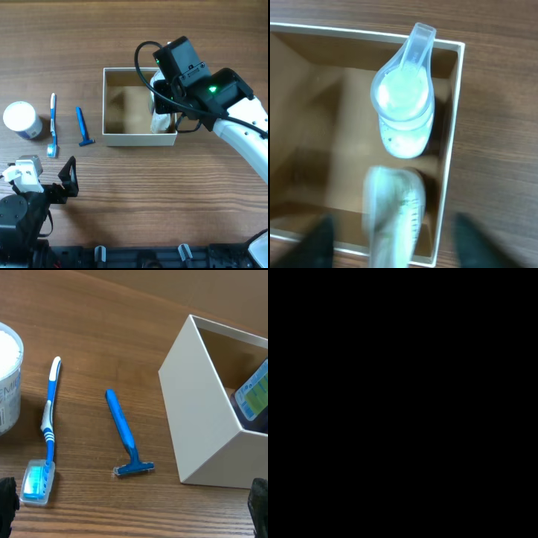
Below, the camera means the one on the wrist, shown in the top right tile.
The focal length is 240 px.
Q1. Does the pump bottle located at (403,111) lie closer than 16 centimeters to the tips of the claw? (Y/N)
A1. Y

